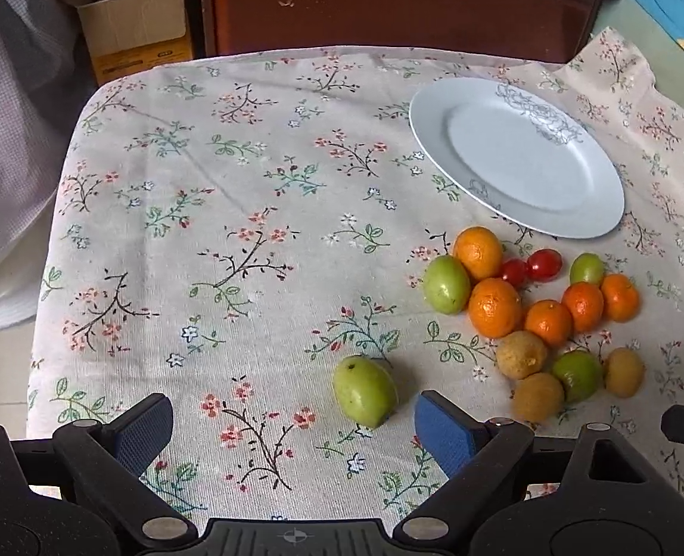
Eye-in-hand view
Where along the depth axis is pixel [190, 504], counting from the camera?
A. 0.173m
B. 0.286m
C. 0.064m
D. 0.105m
A
How far away from the viewer does pixel [271, 325] sit?
A. 0.346m
B. 0.741m
C. 0.507m
D. 0.236m
D
How far from the camera would you say pixel [386, 281] is?
A. 0.124m
B. 0.058m
C. 0.266m
D. 0.027m
C
